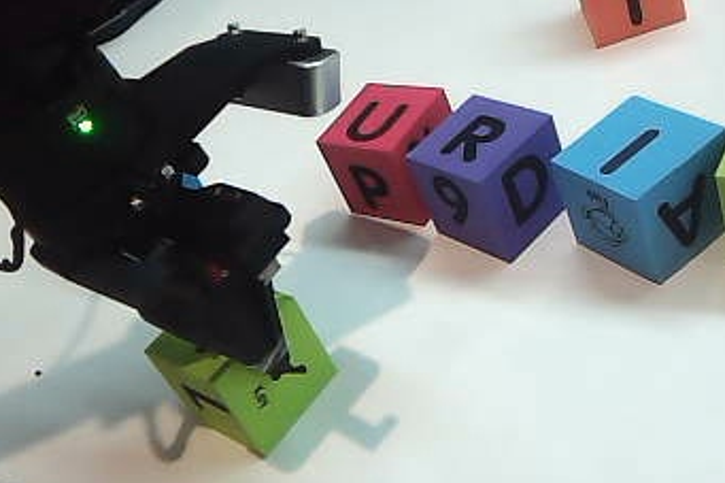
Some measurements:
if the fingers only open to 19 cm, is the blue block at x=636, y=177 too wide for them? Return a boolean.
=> false
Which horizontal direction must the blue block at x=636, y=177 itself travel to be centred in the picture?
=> left
